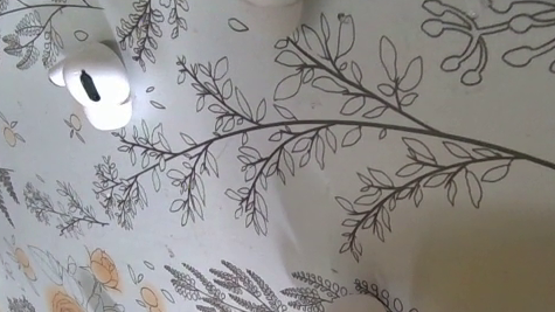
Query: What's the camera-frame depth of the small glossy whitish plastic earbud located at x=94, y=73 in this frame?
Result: Around 11.3 cm
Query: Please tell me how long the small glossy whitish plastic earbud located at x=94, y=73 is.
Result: Around 2.1 cm
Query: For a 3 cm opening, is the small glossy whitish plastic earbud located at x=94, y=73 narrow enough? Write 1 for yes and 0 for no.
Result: 1
